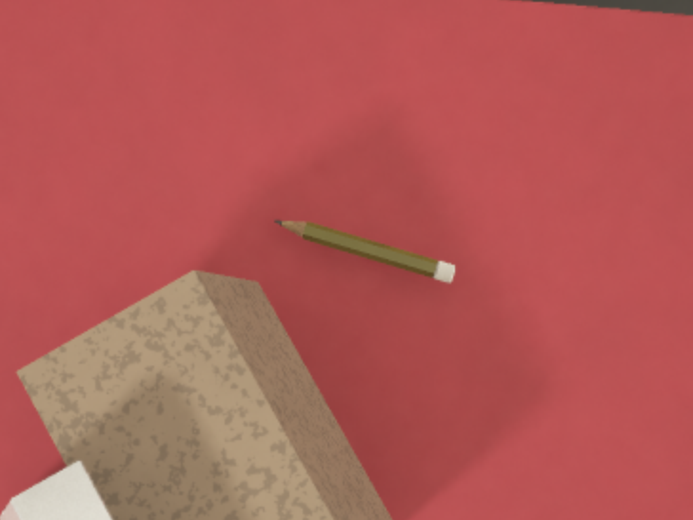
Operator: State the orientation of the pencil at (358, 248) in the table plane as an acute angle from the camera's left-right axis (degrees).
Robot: 17
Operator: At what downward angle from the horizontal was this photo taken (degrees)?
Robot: 85
